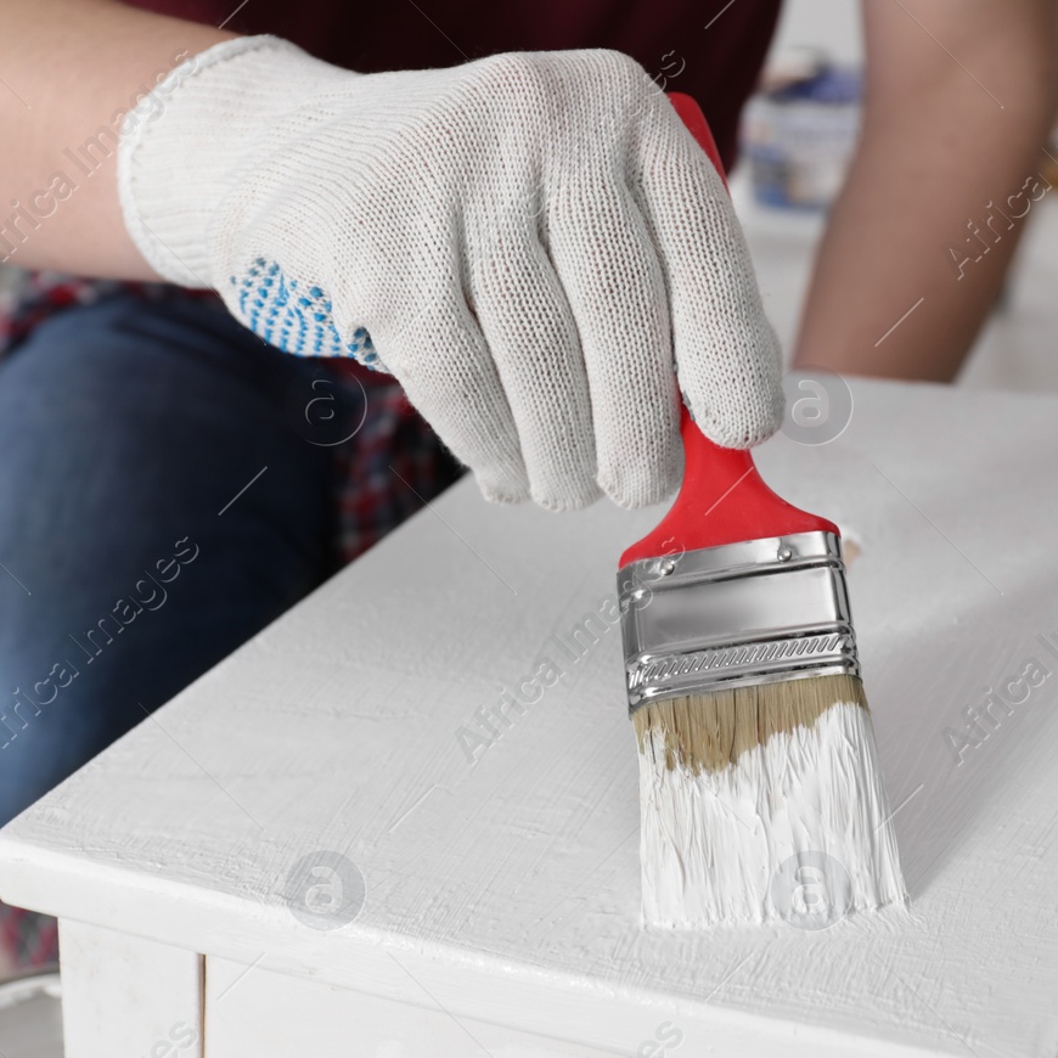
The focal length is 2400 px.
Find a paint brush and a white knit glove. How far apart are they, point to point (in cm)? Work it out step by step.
Paint brush: pixel (750, 701), depth ≈ 51.4 cm
White knit glove: pixel (468, 247), depth ≈ 53.6 cm
Gap in the image plane ≈ 11.8 cm
Depth gap = 53.6 - 51.4 = 2.2 cm
Total distance = √(gap in the image plane² + depth gap²) = √(11.8² + 2.2²) = 12.0 cm
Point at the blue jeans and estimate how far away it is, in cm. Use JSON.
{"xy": [78, 563], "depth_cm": 77.7}
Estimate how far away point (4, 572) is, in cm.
77.8
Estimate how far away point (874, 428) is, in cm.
69.7
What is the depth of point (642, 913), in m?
0.494
